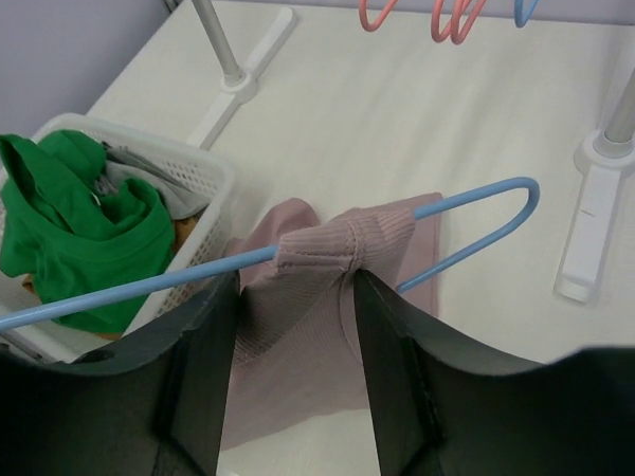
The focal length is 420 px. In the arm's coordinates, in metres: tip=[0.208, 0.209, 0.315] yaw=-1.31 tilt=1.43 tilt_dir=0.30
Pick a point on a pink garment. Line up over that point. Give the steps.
Pink garment: pixel (297, 360)
Where the gripper would land: (295, 280)
Gap right in the image ~ -0.011 m
Gap up in the image ~ -0.017 m
Image right, in the arm's axes = (cos(yaw), sin(yaw)) = (cos(-1.31), sin(-1.31)) = (0.258, -0.966)
Image up, in the arm's axes = (-sin(yaw), cos(yaw)) = (0.966, 0.258)
Move = gap right * image right + gap up * image up = -0.011 * (0.258, -0.966) + (-0.017) * (0.966, 0.258) = (-0.019, 0.006) m
New position = tip + move = (0.208, 0.209) + (-0.019, 0.006) = (0.189, 0.215) m
Length of the move = sqrt((-0.019)**2 + 0.006**2) = 0.01992 m
Lined up already (within 0.02 m)? 0.01992 < 0.02, so yes
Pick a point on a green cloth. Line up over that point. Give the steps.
Green cloth: pixel (83, 242)
Where the gripper would land: (295, 280)
Gap right in the image ~ -0.274 m
Gap up in the image ~ 0.148 m
Image right, in the arm's axes = (cos(yaw), sin(yaw)) = (cos(-1.31), sin(-1.31)) = (0.258, -0.966)
Image up, in the arm's axes = (-sin(yaw), cos(yaw)) = (0.966, 0.258)
Move = gap right * image right + gap up * image up = -0.274 * (0.258, -0.966) + 0.148 * (0.966, 0.258) = (0.072, 0.303) m
New position = tip + move = (0.208, 0.209) + (0.072, 0.303) = (0.280, 0.512) m
Length of the move = sqrt(0.072**2 + 0.303**2) = 0.311 m
Lined up already (within 0.02 m)? 0.311 >= 0.02, so no
